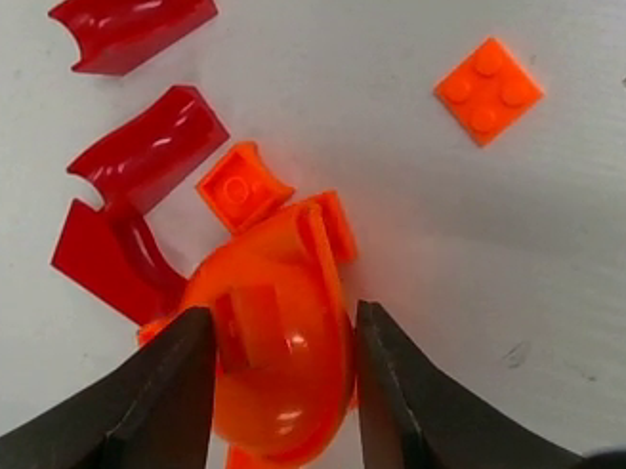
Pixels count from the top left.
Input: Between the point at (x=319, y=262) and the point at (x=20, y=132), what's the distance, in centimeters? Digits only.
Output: 10.2
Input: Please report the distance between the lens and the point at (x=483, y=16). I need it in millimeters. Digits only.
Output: 153
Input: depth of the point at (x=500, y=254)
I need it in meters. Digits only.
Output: 0.159
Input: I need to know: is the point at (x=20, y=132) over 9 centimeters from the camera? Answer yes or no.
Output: yes
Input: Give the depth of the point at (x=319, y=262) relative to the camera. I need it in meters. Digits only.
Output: 0.153
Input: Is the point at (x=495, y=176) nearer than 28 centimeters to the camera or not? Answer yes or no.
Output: yes
